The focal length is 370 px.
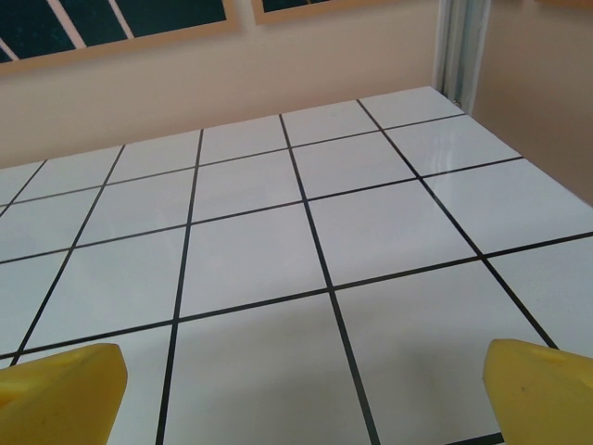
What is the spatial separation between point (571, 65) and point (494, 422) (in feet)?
1.041

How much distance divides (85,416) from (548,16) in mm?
444

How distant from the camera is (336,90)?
475 mm

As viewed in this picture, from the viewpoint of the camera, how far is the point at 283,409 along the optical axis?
0.583 ft

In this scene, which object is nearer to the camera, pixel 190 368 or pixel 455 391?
pixel 455 391

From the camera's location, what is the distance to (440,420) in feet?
0.538

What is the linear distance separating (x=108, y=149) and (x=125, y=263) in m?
0.237

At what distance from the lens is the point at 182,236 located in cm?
29.5

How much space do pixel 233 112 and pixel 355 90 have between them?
16.2 centimetres

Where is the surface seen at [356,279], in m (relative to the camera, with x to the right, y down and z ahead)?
(0.039, 0.034, 0.235)

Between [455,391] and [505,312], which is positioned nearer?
[455,391]

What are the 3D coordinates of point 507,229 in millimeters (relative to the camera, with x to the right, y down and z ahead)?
(146, 2, 251)

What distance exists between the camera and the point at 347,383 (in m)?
0.183

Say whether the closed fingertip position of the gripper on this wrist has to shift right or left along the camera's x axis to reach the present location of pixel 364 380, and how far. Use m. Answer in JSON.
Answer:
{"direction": "right", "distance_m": 0.032}

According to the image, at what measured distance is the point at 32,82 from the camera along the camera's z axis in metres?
0.415

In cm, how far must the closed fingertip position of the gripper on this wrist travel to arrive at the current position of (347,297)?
13.5

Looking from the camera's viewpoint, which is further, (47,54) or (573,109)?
(47,54)

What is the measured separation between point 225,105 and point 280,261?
0.285 metres

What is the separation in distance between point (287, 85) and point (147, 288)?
31.7cm

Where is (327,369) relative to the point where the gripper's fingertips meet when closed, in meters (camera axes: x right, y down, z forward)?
(0.014, 0.040, 0.098)

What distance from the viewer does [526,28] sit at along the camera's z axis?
36.0 centimetres

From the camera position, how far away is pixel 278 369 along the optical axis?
0.194m

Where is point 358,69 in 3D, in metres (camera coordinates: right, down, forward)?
(0.079, -0.200, 0.464)

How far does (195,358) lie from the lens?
8.13 inches

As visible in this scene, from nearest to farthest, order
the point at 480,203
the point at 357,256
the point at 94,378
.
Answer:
the point at 94,378, the point at 357,256, the point at 480,203

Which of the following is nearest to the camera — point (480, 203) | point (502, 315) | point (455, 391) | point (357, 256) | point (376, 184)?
point (455, 391)

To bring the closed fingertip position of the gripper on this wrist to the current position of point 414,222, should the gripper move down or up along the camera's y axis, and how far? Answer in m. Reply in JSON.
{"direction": "up", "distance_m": 0.037}
